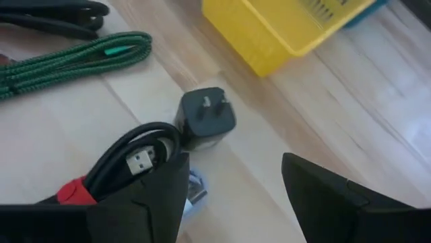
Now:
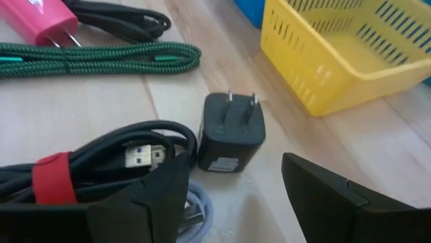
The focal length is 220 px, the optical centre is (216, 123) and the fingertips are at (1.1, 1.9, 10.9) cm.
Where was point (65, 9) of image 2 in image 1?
out of view
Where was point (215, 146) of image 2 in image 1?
[199, 138]
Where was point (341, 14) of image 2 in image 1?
out of view
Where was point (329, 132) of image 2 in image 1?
[274, 87]
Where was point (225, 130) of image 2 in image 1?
[205, 125]
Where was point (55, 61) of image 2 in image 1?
out of view
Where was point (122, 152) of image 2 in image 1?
[125, 163]
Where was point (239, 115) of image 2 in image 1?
[212, 109]
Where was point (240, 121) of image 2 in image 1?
[213, 115]
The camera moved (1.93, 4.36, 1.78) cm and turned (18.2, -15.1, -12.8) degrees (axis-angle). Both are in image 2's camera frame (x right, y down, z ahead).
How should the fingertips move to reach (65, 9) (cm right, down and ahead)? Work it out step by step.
In image 1: out of view, so can't triangulate
Estimated depth ≈ 15.6 cm
Right of the camera = (x - centre x) · depth / focal length = (65 - 216) · 15.6 / 220 = -10.7 cm
Down from the camera = (y - centre y) · depth / focal length = (9 - 123) · 15.6 / 220 = -8.1 cm
Offset = (right, down, depth) - fingertips = (-10.7, -8.1, 15.6) - (1.1, 1.9, 10.9) = (-11.8, -10.0, 4.7) cm
Would closing now pinch that exact spot? no
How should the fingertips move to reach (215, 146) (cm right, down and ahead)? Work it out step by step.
In image 1: (199, 138)
Lens distortion: small
Without the rotation = (199, 138) rotated by (-18.2, 15.1, 12.8) degrees = (247, 215)
Parallax in y = 215 - 146 = 69 px
Pixels from centre = 215 - 123 = 92 px
Depth = (focal length · move down - pixels from centre · move ahead) / parallax = (220 · 4.36 - 92 · 1.78) / 69 = (959.2 - 163.76) / 69 = 795.44 / 69 = 11.5 cm
Right of the camera = (x - centre x) · depth / focal length = (215 - 216) · 11.5 / 220 = -0.1 cm
Down from the camera = (y - centre y) · depth / focal length = (146 - 123) · 11.5 / 220 = 1.2 cm
Offset = (right, down, depth) - fingertips = (-0.1, 1.2, 11.5) - (1.1, 1.9, 10.9) = (-1.2, -0.7, 0.6) cm
Would closing now pinch that exact spot? maybe
